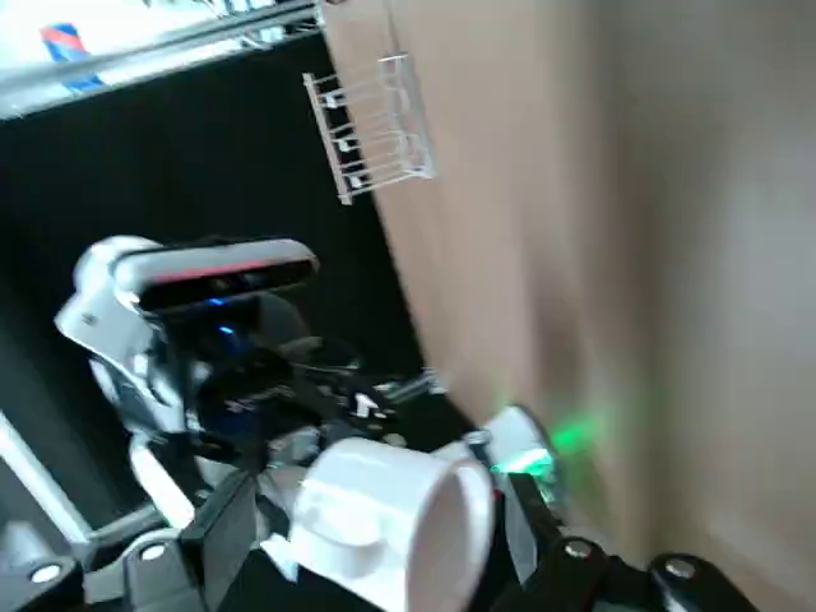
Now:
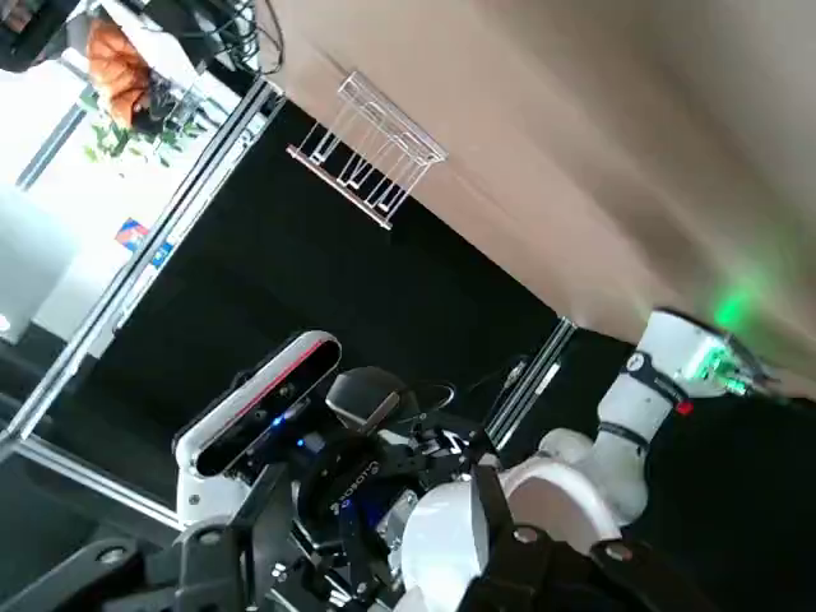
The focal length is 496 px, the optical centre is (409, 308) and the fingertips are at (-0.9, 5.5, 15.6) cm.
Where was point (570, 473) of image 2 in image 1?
[480, 482]
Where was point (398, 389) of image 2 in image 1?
[320, 336]
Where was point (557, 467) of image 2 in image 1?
[474, 473]
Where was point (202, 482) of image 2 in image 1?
[118, 309]
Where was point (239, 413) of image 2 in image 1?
[202, 266]
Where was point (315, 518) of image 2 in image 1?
[208, 404]
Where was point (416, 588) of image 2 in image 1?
[313, 509]
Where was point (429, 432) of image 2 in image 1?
[344, 389]
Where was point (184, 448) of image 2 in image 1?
[132, 269]
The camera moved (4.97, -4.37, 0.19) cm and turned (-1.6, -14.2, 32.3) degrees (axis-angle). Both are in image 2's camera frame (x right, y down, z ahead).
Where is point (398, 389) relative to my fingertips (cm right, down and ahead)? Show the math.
In image 1: (320, 336)
Lens distortion: small
With the camera's turn undone = (320, 336) rotated by (1.6, 14.2, -32.3) degrees = (462, 332)
Disparity in x = 462 - 398 = 64 px
Pixels from centre = 462 - 409 = 53 px
Depth = (focal length * move right - pixels from centre * move ahead) / disparity = (496 * 4.97 - 53 * 0.19) / 64 = (2465.12 - 10.07) / 64 = 2455.05 / 64 = 38.4 cm
Right of the camera = (x - centre x) * depth / focal length = (398 - 409) * 38.4 / 496 = -0.9 cm
Down from the camera = (y - centre y) * depth / focal length = (389 - 308) * 38.4 / 496 = 6.3 cm
Offset = (right, down, depth) - fingertips = (-0.9, 6.3, 38.4) - (-0.9, 5.5, 15.6) = (0.0, 0.8, 22.8) cm
Between the fingers? no
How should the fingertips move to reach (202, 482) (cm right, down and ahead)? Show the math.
In image 1: (118, 309)
Lens distortion: small
With the camera's turn undone = (118, 309) rotated by (1.6, 14.2, -32.3) degrees = (296, 404)
Disparity in x = 296 - 202 = 94 px
Pixels from centre = 296 - 409 = -113 px
Depth = (focal length * move right - pixels from centre * move ahead) / disparity = (496 * 4.97 - (-113) * 0.19) / 94 = (2465.12 - (-21.47)) / 94 = 2486.59 / 94 = 26.5 cm
Right of the camera: about -11.2 cm
Down from the camera: about 9.4 cm
Offset = (right, down, depth) - fingertips = (-11.2, 9.4, 26.5) - (-0.9, 5.5, 15.6) = (-10.3, 3.9, 10.9) cm
Between the fingers? no
